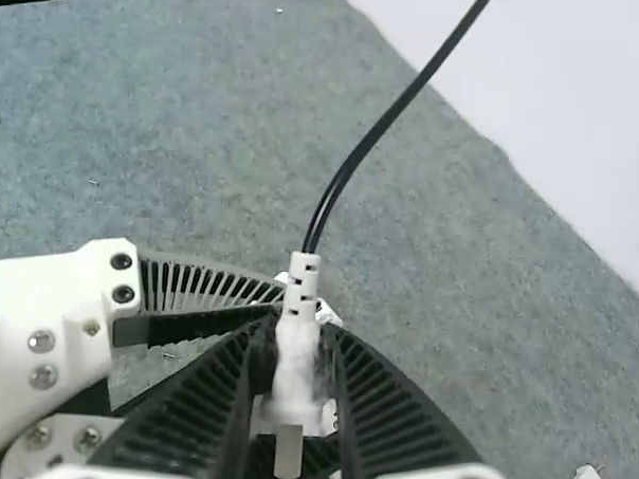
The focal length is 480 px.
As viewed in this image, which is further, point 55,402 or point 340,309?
point 340,309

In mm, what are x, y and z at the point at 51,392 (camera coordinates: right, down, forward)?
(-65, 37, 118)

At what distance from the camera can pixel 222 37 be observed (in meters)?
0.52

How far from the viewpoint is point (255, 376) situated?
11.0 centimetres

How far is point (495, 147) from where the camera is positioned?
0.50 metres

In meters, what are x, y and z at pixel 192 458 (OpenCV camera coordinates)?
(-0.021, 0.036, 0.079)

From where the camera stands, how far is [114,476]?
0.07 m

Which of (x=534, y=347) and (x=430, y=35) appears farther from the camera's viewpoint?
(x=430, y=35)

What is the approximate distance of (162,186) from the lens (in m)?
0.40

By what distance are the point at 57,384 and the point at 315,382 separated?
63mm

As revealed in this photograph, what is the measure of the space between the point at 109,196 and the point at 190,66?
17.8 cm

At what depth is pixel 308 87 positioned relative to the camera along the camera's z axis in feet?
1.66

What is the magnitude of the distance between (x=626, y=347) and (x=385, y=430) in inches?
15.60

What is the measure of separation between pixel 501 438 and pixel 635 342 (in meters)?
0.16

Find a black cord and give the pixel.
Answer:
(386, 123)

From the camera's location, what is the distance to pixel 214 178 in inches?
16.36

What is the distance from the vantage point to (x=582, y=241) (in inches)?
17.80

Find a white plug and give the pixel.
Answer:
[299, 294]
